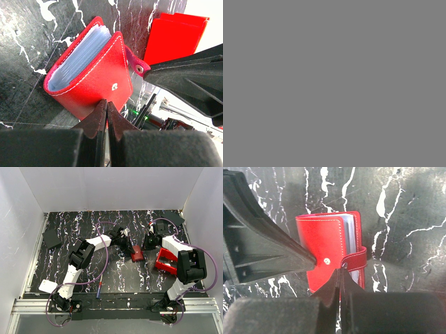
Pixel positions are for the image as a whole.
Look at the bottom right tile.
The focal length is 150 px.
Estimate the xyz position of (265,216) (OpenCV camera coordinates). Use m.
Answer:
(-0.070, -0.034, 0.158)

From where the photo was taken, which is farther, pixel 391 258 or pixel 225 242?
pixel 391 258

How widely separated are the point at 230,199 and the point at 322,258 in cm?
10.1

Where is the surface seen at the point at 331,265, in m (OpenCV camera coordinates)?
(-0.003, 0.017, 0.176)

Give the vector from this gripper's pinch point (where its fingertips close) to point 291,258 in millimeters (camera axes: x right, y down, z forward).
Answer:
(-48, -10, 20)

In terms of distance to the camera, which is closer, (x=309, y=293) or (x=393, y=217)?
(x=393, y=217)

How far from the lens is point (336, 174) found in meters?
0.166

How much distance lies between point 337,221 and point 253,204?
0.271 feet

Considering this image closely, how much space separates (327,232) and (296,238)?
8.0cm

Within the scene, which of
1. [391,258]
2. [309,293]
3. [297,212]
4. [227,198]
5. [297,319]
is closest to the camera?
[297,319]

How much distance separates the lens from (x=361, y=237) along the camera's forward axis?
0.583 ft

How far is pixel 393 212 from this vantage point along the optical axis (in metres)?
0.152

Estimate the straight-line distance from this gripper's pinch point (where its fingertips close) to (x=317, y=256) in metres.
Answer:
0.041

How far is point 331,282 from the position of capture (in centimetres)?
10.2

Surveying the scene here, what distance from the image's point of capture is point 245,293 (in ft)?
1.159

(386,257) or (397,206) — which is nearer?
(397,206)

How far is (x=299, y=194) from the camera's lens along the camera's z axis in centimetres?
19.6

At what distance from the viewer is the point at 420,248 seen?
0.503ft

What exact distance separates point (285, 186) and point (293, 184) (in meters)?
0.014

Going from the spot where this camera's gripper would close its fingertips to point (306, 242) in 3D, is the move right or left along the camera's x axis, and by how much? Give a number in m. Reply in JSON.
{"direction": "left", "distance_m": 0.034}

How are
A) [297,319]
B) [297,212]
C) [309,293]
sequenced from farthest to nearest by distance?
[309,293]
[297,212]
[297,319]

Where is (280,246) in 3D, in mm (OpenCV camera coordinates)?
(-55, -4, 157)

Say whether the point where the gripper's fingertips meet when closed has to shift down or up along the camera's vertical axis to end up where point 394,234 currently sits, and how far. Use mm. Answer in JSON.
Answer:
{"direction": "up", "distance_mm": 37}

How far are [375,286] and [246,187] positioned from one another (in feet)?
0.590

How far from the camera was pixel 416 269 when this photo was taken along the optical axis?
162mm

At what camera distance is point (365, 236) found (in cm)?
17.6

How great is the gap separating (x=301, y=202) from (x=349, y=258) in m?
0.100
